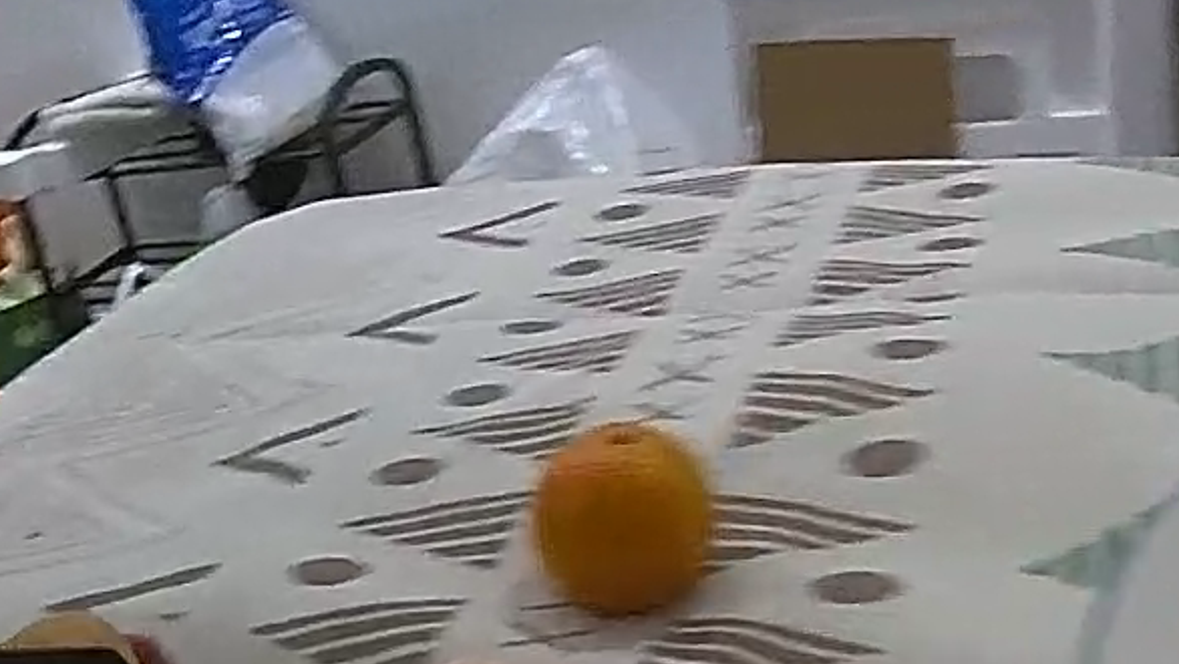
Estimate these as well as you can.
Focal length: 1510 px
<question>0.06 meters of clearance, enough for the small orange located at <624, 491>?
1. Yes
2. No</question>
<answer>1</answer>
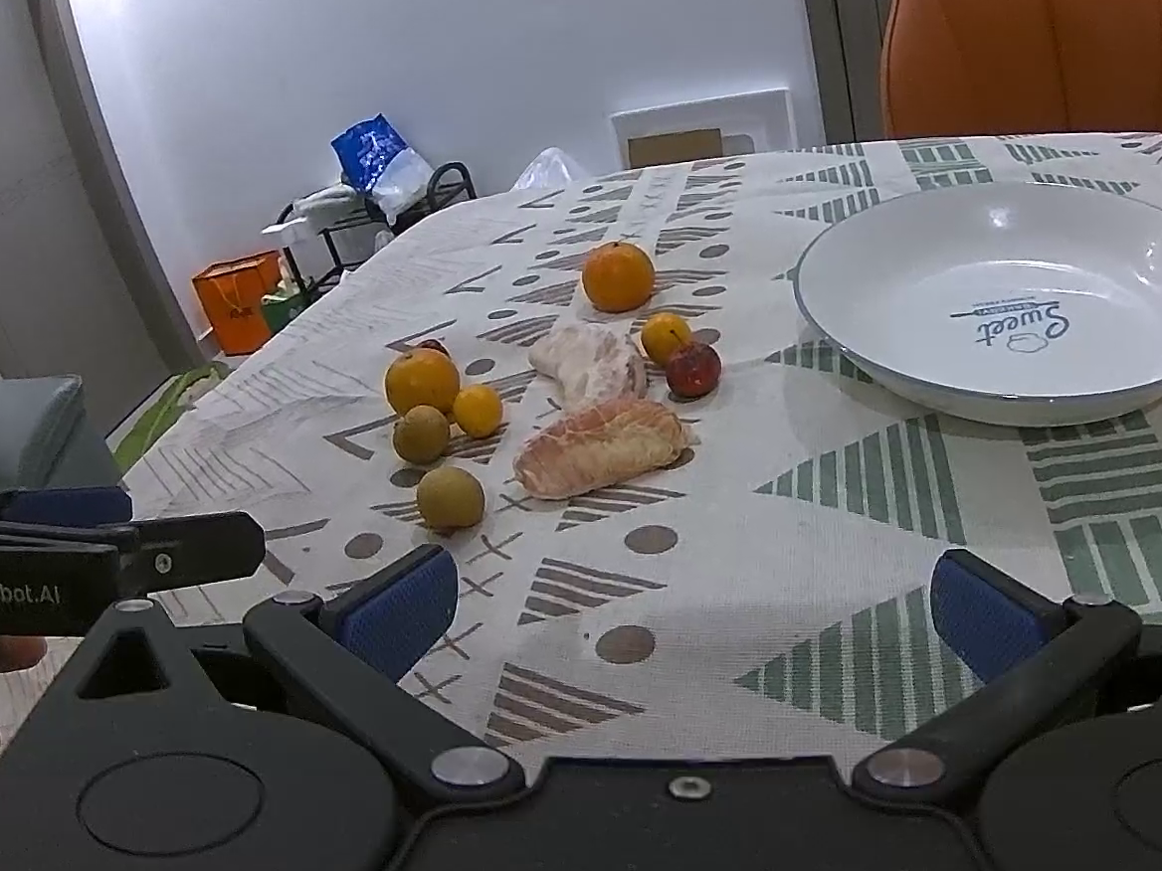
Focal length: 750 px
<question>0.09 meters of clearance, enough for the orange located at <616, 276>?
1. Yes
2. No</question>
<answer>1</answer>
